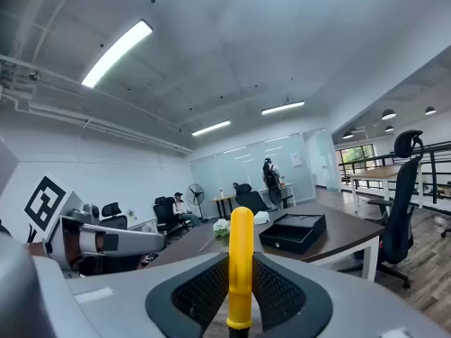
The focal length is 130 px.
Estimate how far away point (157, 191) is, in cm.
356.5
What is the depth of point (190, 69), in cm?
233.8
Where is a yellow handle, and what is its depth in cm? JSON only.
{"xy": [241, 244], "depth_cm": 10.2}
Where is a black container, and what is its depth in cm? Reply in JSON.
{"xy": [291, 233], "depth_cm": 65.2}
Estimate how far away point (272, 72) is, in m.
2.833
